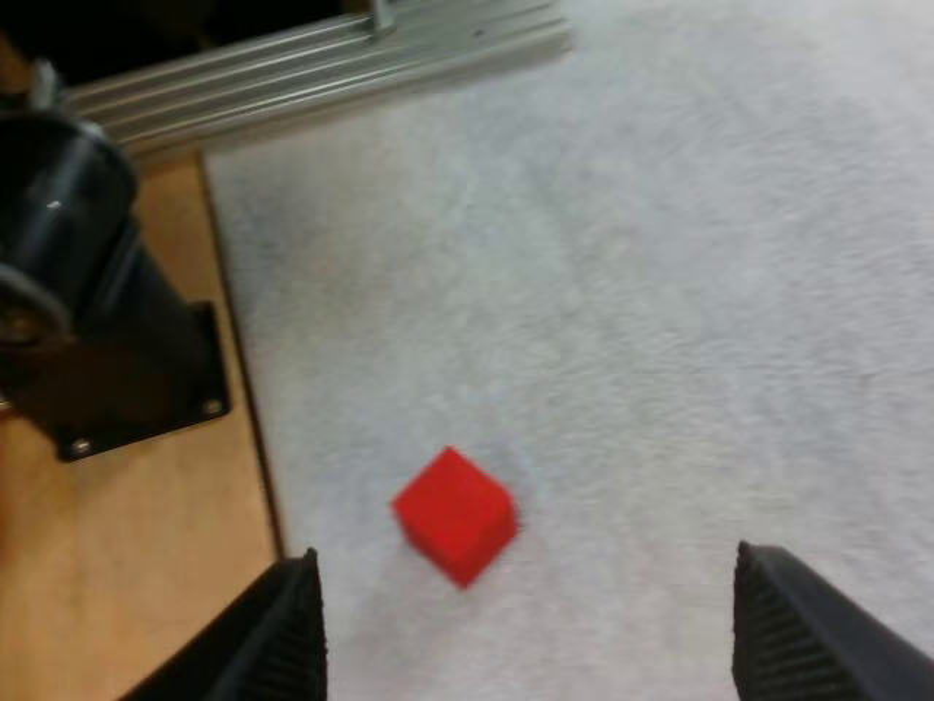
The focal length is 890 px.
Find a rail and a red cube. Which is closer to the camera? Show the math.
Rail: at (320, 57), depth ~ 59.6 cm
Red cube: at (456, 516), depth ~ 37.9 cm
Compare the depths: 37.9 < 59.6
Closer to the camera: red cube
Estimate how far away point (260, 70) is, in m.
0.595
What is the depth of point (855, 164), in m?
0.518
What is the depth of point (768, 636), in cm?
10.4
